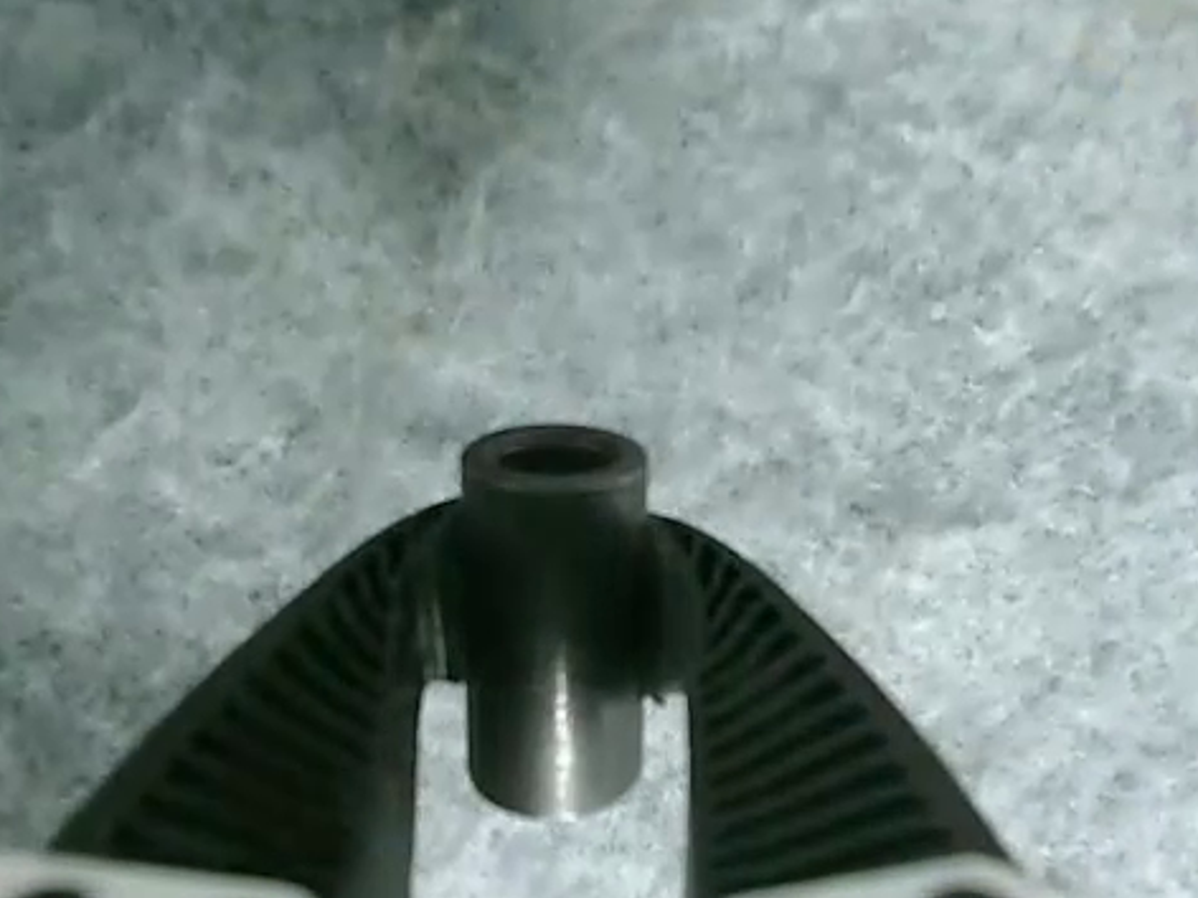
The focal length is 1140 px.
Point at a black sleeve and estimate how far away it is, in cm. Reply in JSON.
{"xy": [554, 681], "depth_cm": 11.4}
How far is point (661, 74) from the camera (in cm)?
19.3
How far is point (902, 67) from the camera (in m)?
0.199
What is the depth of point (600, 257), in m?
0.194
